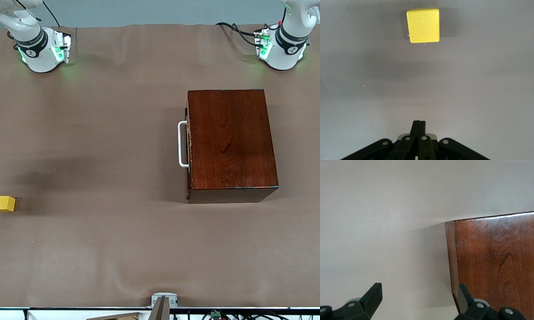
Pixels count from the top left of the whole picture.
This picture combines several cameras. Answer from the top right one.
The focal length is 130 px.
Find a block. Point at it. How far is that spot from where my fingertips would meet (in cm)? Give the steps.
Where the fingertips would meet: at (419, 127), depth ≈ 16.4 cm
Block: at (423, 25), depth ≈ 20.2 cm
Ahead = object depth − fingertip depth = 20.2 − 16.4 = 3.8 cm
Right of the fingertips ≈ 0.3 cm
Down from the fingertips ≈ -14.6 cm
Distance = √(ahead² + right² + down²) = √(3.8² + 0.3² + (-14.6)²) = 15.1 cm
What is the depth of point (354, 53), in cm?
28.3
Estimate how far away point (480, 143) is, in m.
0.433
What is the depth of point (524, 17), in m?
0.230
